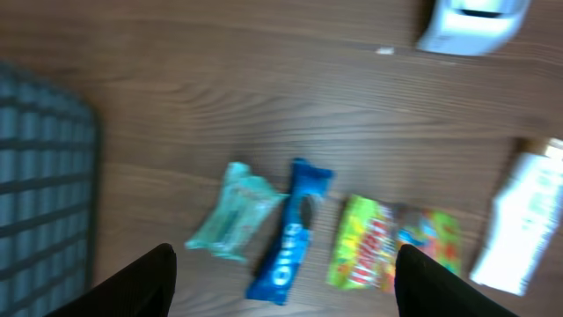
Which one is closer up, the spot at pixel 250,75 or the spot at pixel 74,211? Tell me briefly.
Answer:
Looks like the spot at pixel 74,211.
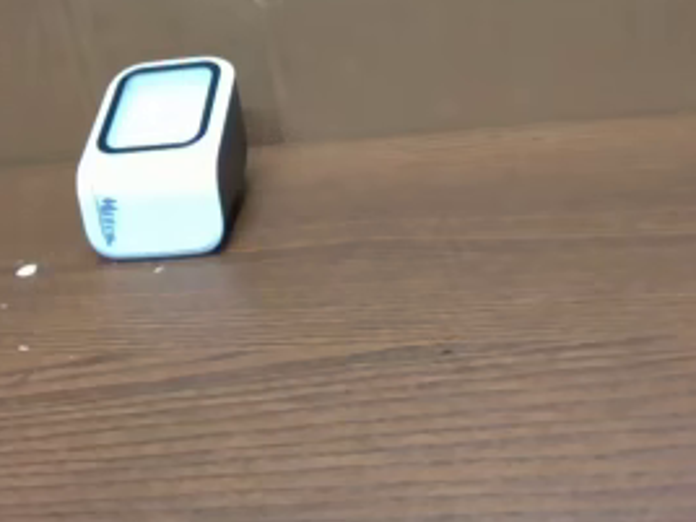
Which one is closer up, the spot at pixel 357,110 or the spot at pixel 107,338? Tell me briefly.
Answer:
Looks like the spot at pixel 107,338.
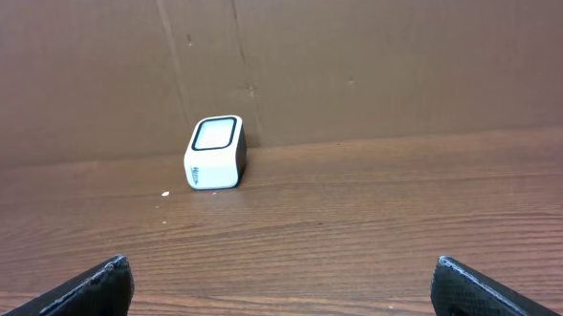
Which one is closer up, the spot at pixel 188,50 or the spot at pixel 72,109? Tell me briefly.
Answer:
Looks like the spot at pixel 188,50.
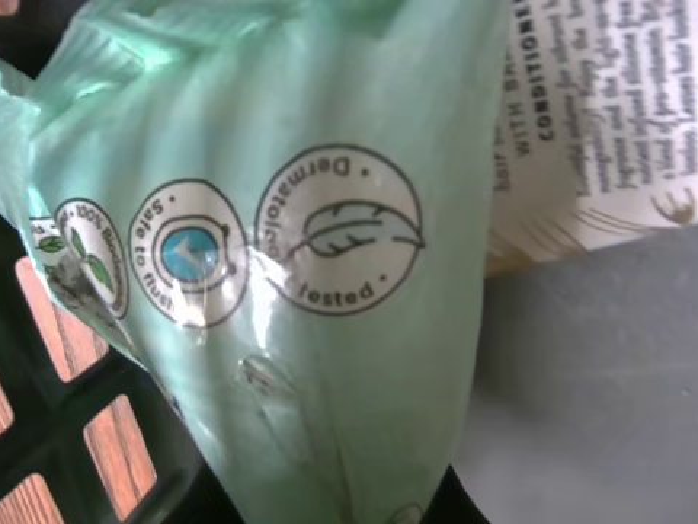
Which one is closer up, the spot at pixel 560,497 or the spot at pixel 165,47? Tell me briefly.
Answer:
Looks like the spot at pixel 165,47.
